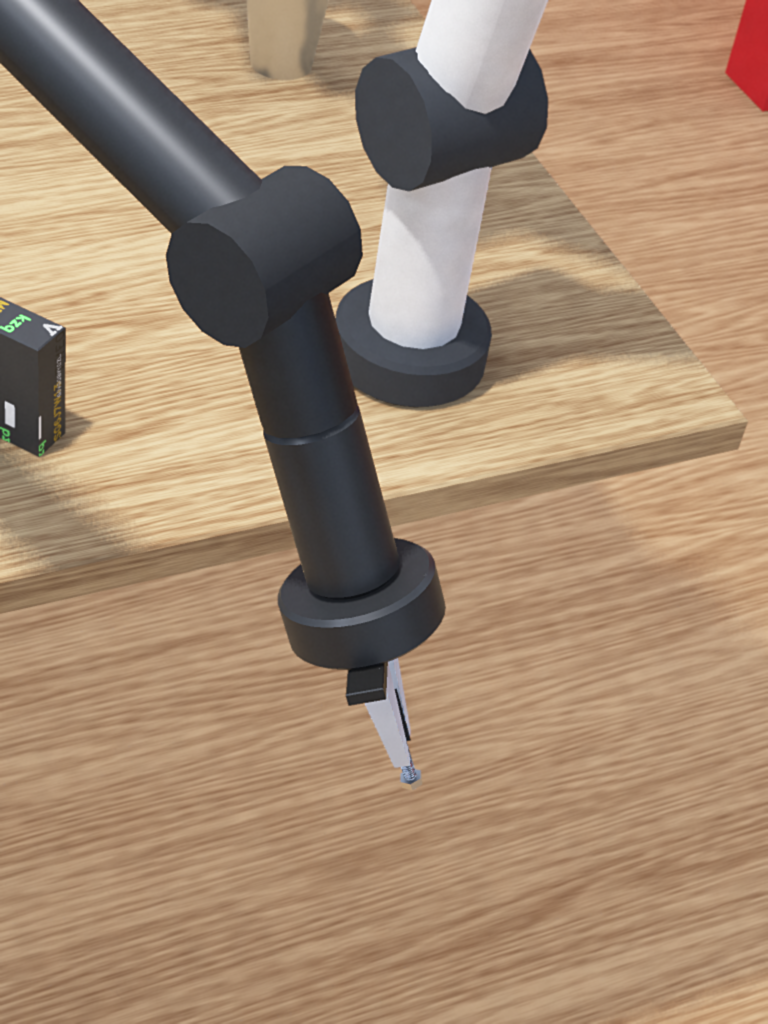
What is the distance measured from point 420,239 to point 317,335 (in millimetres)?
426

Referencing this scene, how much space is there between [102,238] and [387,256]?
0.791 ft

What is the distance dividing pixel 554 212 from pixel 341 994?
84.2 centimetres

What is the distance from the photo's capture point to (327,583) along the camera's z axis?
2.493 ft

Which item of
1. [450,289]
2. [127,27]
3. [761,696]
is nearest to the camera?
[450,289]

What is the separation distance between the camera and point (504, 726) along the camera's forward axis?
2075mm

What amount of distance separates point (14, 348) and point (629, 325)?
0.446m

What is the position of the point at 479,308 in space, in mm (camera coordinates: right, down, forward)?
(64, -136, 1219)

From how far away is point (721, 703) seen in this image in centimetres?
214.1

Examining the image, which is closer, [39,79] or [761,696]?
[39,79]

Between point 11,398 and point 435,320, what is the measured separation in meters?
0.271

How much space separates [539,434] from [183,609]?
102.3 cm

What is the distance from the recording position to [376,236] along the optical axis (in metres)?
1.322

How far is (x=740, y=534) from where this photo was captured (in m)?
2.350

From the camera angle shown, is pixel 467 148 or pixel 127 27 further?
pixel 127 27

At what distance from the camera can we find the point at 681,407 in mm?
1227

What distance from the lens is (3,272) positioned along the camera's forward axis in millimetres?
1240

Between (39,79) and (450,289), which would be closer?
(39,79)

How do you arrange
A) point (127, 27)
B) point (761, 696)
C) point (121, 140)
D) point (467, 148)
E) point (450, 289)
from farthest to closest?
1. point (761, 696)
2. point (127, 27)
3. point (450, 289)
4. point (467, 148)
5. point (121, 140)

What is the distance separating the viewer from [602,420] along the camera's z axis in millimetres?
1207

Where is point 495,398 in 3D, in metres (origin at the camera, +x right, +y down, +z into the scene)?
(0.074, -0.075, 1.210)

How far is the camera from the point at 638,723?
2.103 metres

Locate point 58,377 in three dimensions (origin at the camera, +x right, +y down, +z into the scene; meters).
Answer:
(-0.195, -0.080, 1.094)
